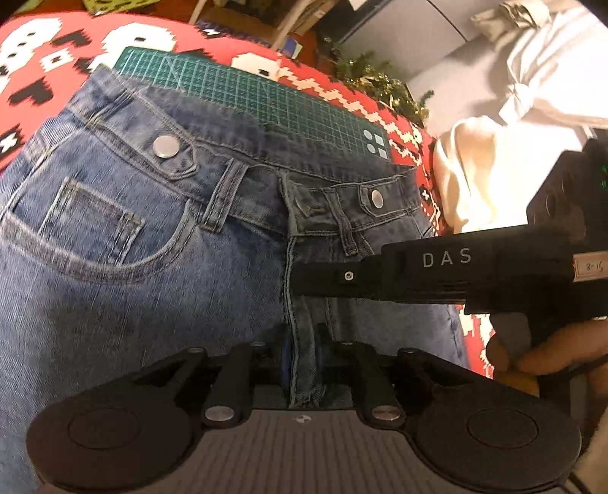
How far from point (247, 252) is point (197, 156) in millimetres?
71

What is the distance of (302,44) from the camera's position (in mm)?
1127

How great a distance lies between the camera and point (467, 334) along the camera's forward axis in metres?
0.323

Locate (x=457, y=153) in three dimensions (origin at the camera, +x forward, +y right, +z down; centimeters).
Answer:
(34.7, 22.4, -16.3)

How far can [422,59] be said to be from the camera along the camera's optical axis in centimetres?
119.8

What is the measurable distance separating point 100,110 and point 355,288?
7.62 inches

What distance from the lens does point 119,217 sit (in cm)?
12.7

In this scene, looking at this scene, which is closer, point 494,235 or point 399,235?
point 494,235

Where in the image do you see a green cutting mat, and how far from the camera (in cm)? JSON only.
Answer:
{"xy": [266, 103], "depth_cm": 22.2}

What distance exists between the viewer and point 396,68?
1282mm

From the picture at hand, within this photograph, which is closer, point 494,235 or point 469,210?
point 494,235

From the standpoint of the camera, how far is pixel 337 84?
29.4 cm

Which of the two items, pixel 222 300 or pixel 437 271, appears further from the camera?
pixel 222 300

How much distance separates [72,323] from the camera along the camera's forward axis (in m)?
0.102

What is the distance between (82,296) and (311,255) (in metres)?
0.141

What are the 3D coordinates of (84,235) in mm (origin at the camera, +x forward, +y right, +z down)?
(116, -116, -16)

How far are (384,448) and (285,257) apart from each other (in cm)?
14.0

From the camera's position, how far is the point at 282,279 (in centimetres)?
17.3
